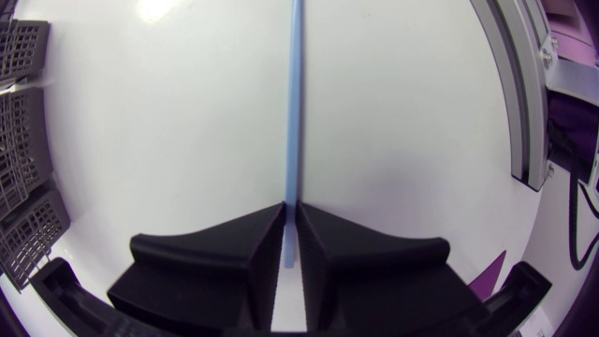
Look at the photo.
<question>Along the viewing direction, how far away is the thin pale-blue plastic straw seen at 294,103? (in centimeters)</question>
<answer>Around 9.4 centimeters.</answer>
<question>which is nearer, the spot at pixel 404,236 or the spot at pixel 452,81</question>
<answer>Going with the spot at pixel 452,81.</answer>
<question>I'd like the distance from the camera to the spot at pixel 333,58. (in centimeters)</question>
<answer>Estimated at 9.0 centimeters.</answer>
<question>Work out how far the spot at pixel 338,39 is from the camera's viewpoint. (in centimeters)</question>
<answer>Maybe 8.7 centimeters.</answer>
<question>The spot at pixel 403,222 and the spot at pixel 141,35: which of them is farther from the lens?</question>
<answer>the spot at pixel 403,222</answer>
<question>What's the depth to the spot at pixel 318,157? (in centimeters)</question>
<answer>It's 10.5 centimeters away.</answer>
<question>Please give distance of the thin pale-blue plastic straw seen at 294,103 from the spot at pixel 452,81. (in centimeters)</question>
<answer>approx 9.5 centimeters</answer>
